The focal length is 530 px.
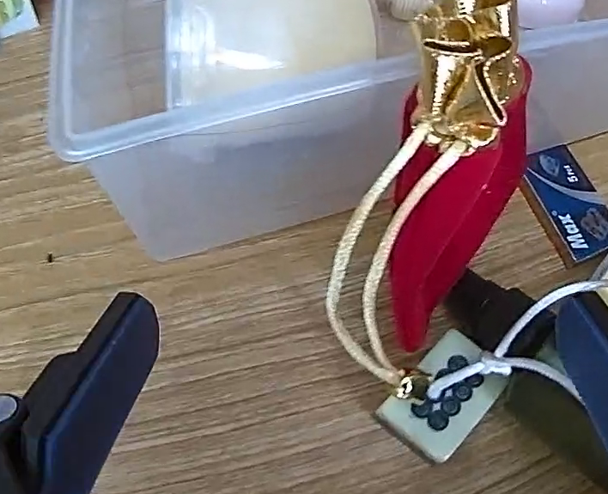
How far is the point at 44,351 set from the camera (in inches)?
6.37

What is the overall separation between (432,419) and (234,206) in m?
0.08

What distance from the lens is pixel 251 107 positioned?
11.4cm

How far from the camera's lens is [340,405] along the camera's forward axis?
157 mm

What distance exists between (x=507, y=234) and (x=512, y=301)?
0.04m

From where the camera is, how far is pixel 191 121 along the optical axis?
11.3 centimetres

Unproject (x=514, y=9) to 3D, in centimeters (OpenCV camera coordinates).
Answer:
(4.5, -5.0, 9.9)

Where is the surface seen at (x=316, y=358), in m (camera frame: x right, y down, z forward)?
(0.003, 0.035, 0.164)

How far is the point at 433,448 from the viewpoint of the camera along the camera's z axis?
0.14m

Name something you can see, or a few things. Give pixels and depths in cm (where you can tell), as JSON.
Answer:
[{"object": "clear plastic bin", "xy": [274, 140]}, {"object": "cream cup", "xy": [274, 24], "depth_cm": 14.4}, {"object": "mahjong tile", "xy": [441, 406], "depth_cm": 14.1}]

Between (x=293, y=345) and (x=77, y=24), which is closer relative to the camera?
(x=77, y=24)

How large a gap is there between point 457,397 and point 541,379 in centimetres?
2.4

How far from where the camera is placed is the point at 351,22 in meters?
0.15

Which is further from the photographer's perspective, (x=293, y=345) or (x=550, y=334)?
(x=293, y=345)

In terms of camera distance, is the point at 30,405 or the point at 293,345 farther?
the point at 293,345

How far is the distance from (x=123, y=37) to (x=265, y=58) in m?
0.12

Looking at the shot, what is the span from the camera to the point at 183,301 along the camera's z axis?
0.17m

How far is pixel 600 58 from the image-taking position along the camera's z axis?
0.14m
